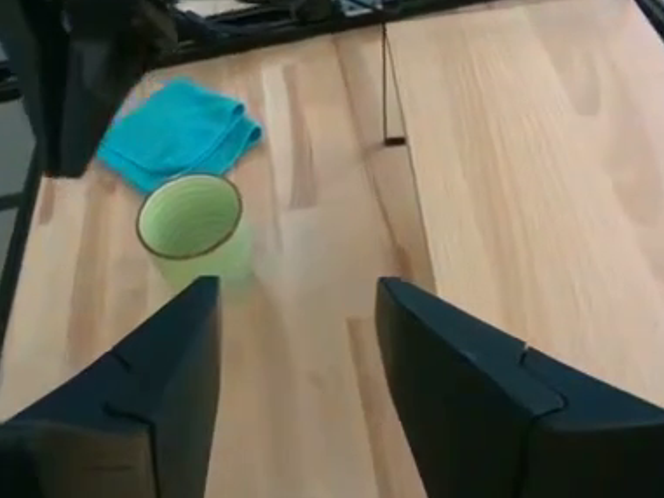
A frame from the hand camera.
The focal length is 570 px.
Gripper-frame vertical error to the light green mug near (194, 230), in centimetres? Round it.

down: 13

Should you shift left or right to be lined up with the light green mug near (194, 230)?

left

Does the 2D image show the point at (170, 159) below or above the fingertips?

above

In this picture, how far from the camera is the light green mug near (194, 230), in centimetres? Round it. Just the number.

49

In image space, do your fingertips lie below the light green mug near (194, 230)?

yes

